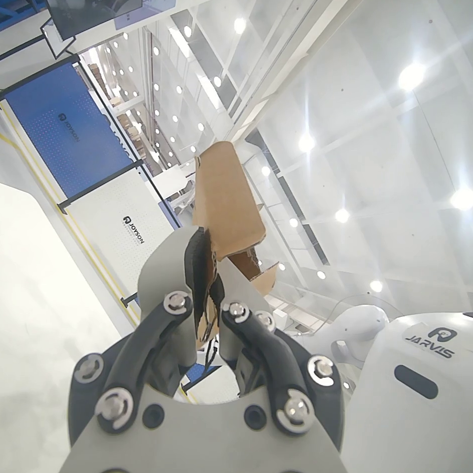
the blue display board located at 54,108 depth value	9.1 ft.
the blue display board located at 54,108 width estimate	2.9 ft.
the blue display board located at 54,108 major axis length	4.8 ft.
